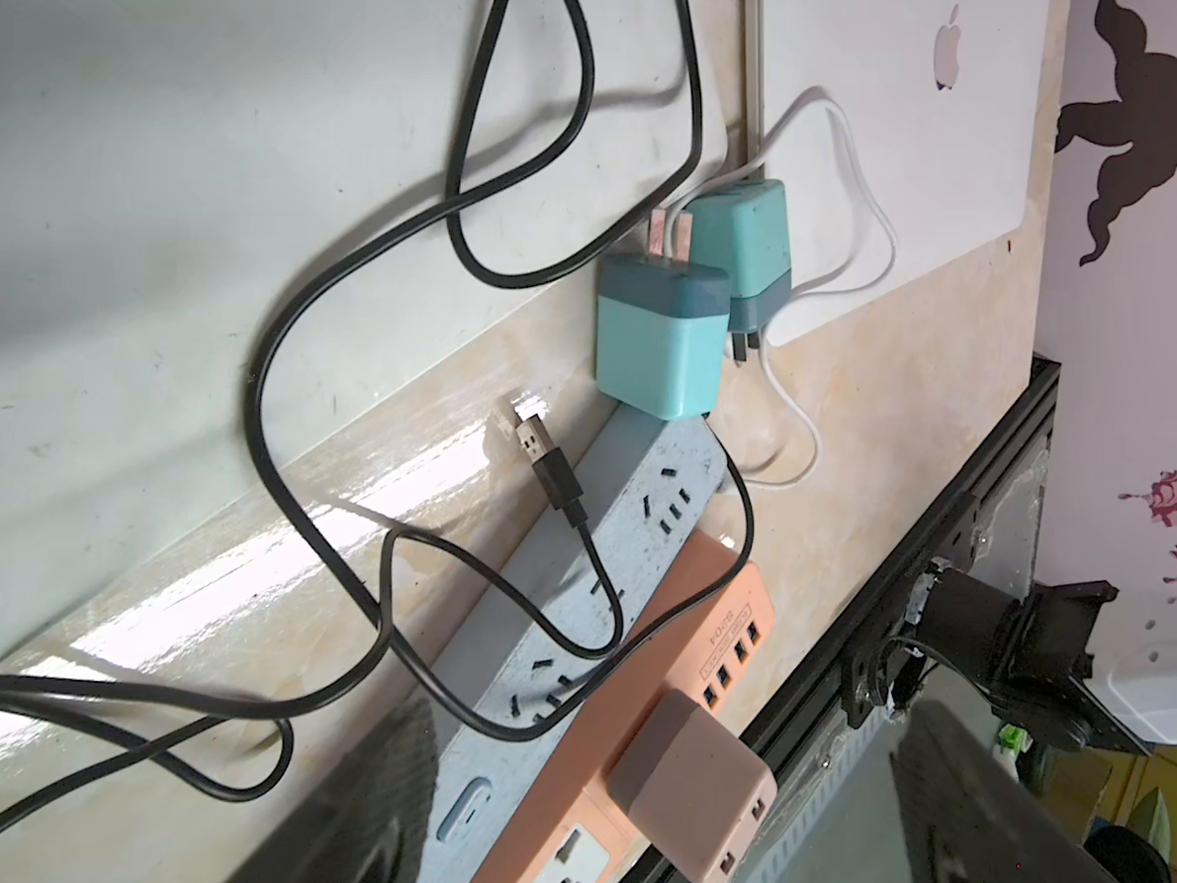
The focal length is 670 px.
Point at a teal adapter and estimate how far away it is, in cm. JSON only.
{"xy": [661, 300], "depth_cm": 20.9}
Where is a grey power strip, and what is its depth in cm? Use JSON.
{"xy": [654, 464], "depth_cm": 22.8}
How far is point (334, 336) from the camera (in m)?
0.155
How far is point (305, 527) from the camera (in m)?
0.165
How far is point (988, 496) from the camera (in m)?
0.590
